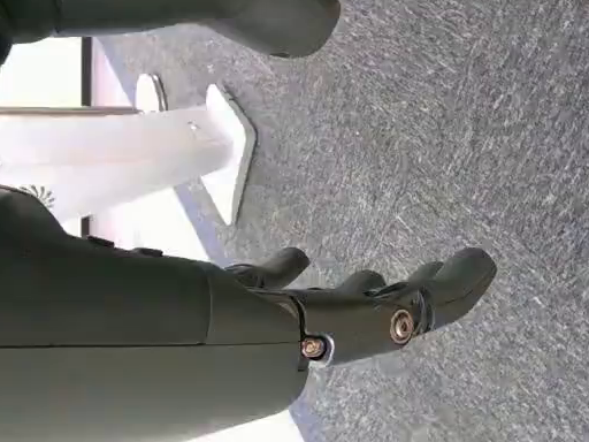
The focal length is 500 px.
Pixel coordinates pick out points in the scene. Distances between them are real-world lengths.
The estimated distance from the spot at pixel (x=423, y=367) to the spot at pixel (x=391, y=146) is 0.404 meters.
The estimated distance from the spot at pixel (x=124, y=155) to the spot at pixel (x=356, y=252) is 0.658 meters.
The estimated distance from the spot at pixel (x=371, y=66) to the spot at pixel (x=565, y=245) is 0.492 meters.
Of the pair the spot at pixel (x=232, y=252) and the spot at pixel (x=565, y=245), the one farther out is the spot at pixel (x=232, y=252).
Of the spot at pixel (x=356, y=252) and the spot at pixel (x=124, y=155), the camera is closer to the spot at pixel (x=356, y=252).
